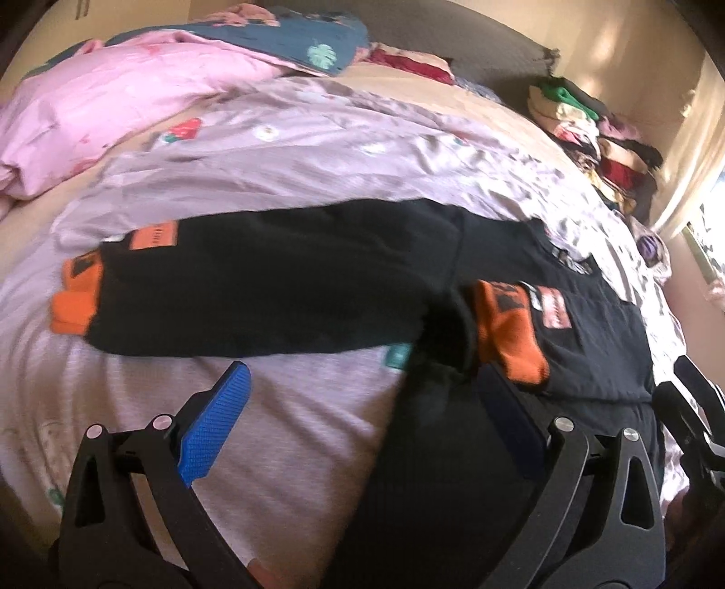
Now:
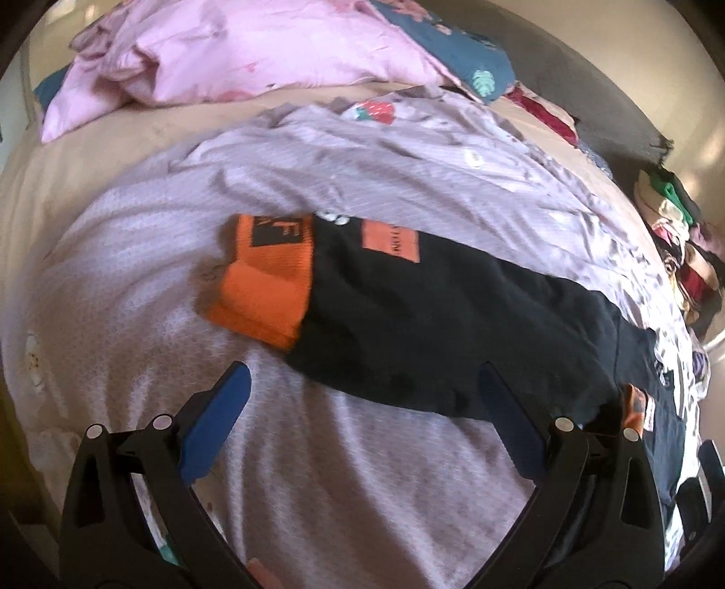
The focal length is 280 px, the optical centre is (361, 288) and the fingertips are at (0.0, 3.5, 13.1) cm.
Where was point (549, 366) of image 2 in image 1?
[309, 291]
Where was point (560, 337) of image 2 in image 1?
[337, 256]
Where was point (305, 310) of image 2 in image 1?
[95, 307]
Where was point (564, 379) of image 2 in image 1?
[335, 298]
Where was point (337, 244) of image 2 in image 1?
[114, 256]
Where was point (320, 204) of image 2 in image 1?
[113, 231]
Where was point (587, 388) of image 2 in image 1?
[380, 301]
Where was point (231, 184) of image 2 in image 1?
[63, 242]
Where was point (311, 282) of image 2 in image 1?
[99, 287]
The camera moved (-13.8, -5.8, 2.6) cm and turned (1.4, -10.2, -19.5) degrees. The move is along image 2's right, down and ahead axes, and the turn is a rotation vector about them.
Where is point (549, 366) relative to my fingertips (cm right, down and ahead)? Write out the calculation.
Same point in image 1: (309, 291)
Lens distortion: too large to triangulate
Depth ≈ 16.7 cm
Right of the camera ≈ 13.9 cm
Down from the camera ≈ 5.8 cm
Offset = (right, down, depth) - fingertips = (13.9, 5.8, 16.7) - (0.0, 3.5, 13.1) = (13.9, 2.3, 3.6) cm
If I closed now, would that point be between the fingertips? no
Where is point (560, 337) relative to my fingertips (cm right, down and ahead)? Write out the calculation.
Same point in image 1: (337, 256)
Lens distortion: too large to triangulate
Depth ≈ 18.5 cm
Right of the camera ≈ 16.4 cm
Down from the camera ≈ 4.0 cm
Offset = (right, down, depth) - fingertips = (16.4, 4.0, 18.5) - (0.0, 3.5, 13.1) = (16.4, 0.5, 5.4) cm
If I closed now, would that point be between the fingertips? no
